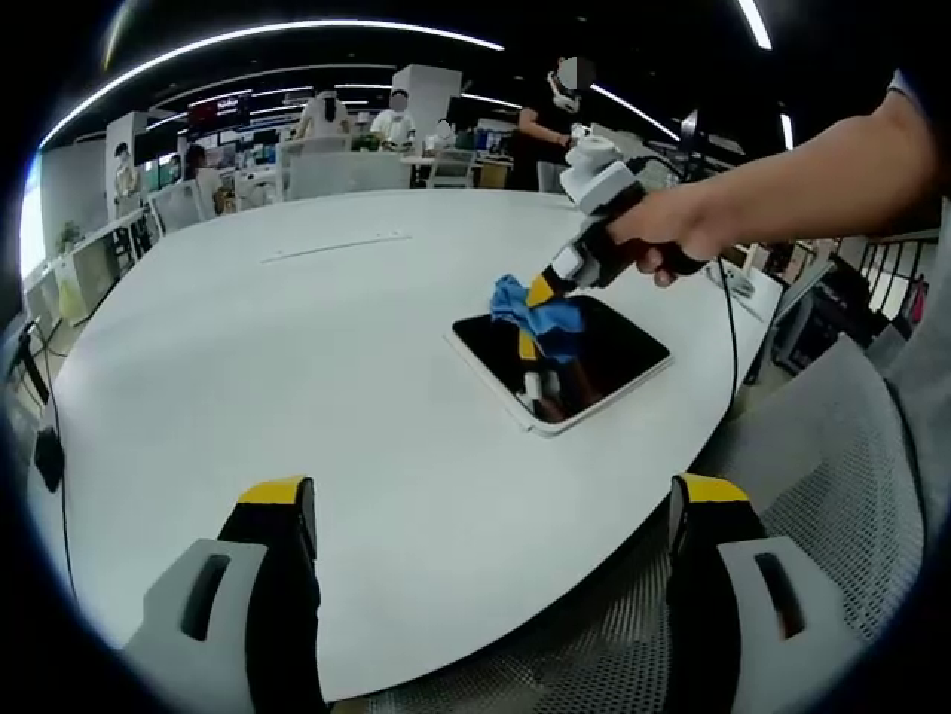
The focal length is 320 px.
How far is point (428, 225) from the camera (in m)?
0.696
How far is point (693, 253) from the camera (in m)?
0.230
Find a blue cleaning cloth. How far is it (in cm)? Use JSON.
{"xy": [556, 316], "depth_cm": 34.5}
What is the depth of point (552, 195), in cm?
136.8
